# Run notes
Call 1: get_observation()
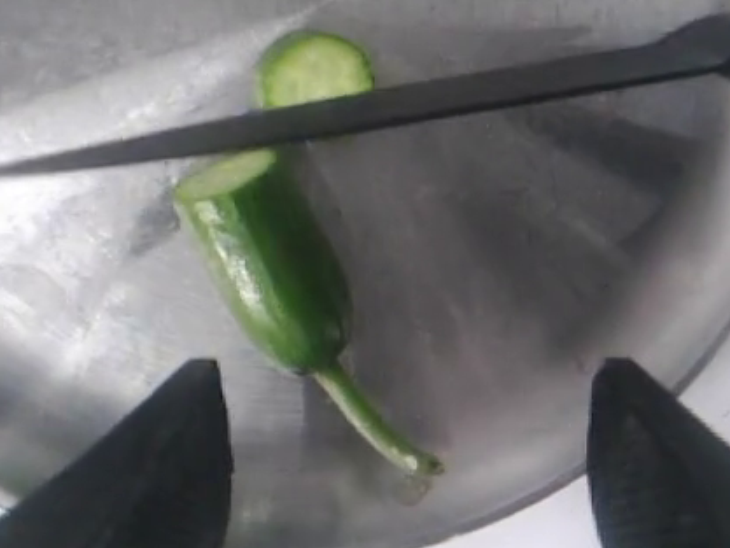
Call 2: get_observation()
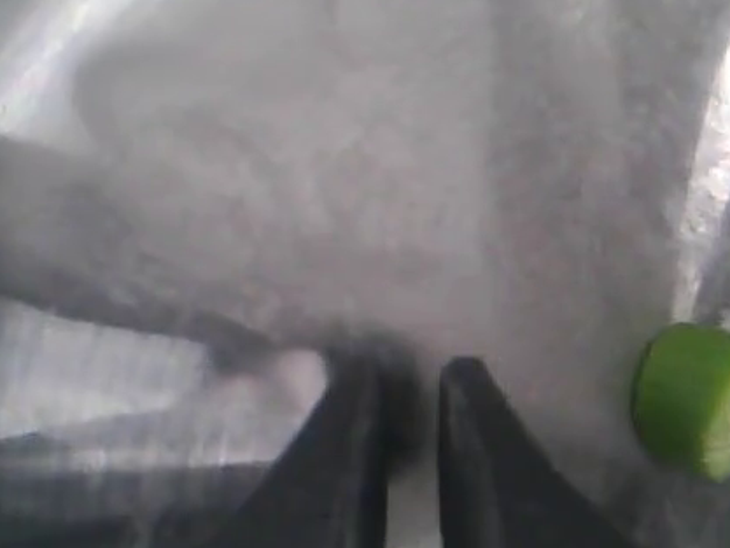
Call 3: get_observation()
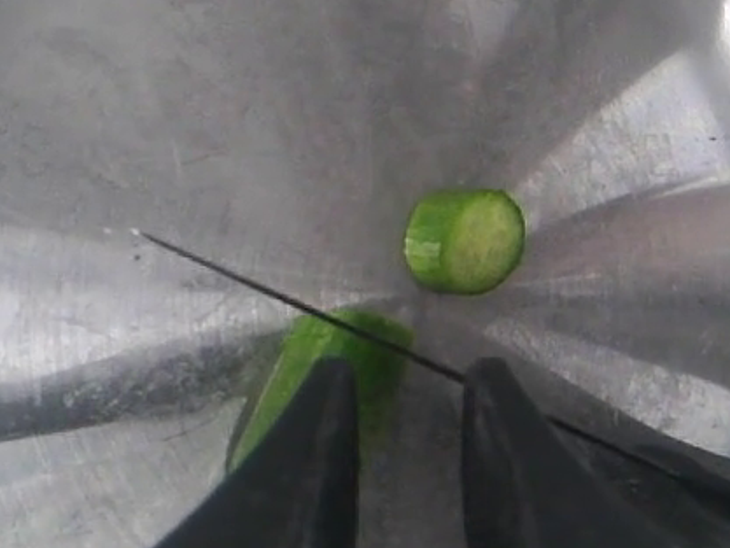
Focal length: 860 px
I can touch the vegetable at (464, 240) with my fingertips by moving 1 cm to the right, 0 cm up and 6 cm forward.
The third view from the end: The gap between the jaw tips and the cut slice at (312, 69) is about 10 cm.
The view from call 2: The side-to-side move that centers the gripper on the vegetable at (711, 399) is 4 cm to the right.
